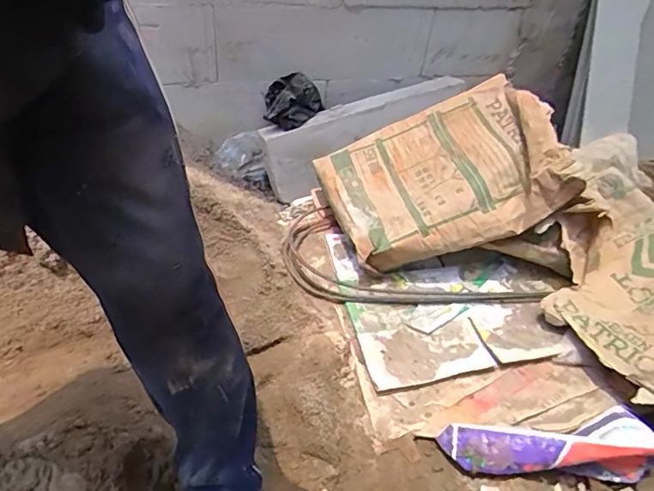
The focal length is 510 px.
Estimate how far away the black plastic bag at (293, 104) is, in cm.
132.6
